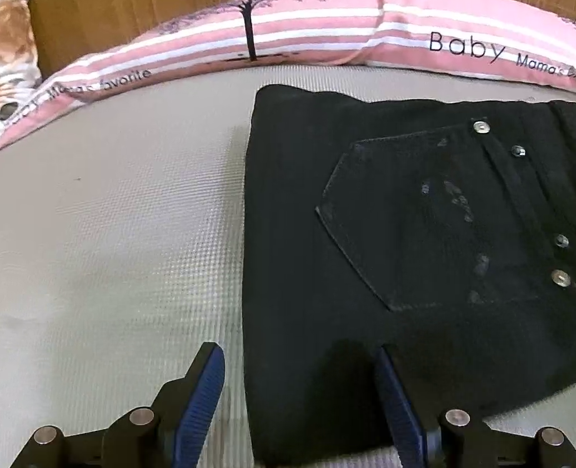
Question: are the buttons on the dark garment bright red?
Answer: no, they're silver metal

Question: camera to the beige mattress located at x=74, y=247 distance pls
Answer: 218 mm

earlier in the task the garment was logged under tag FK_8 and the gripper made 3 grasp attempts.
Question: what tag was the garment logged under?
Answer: the garment was logged under tag FK_8.

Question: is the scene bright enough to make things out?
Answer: yes, it's well lit

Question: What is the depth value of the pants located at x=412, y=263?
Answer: 155 mm

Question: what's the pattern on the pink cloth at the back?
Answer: it has white stripes and black lettering on pink.

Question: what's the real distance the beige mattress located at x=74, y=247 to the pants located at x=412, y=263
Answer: 226 mm

